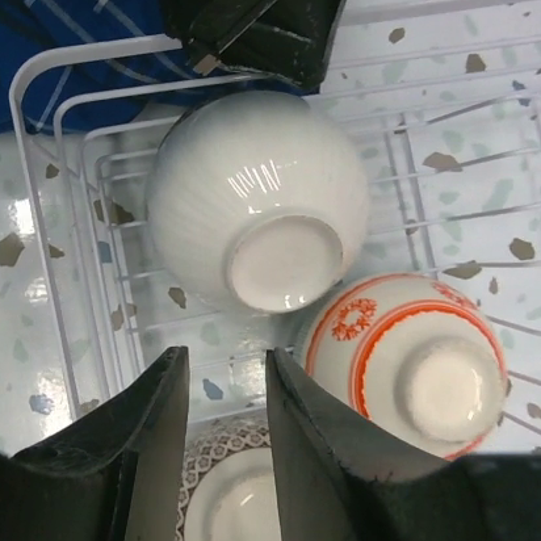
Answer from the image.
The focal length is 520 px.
**How far are the gripper fingertips from the white bowl at (259,184)? Reply in plain English.**
It measures 99 mm.

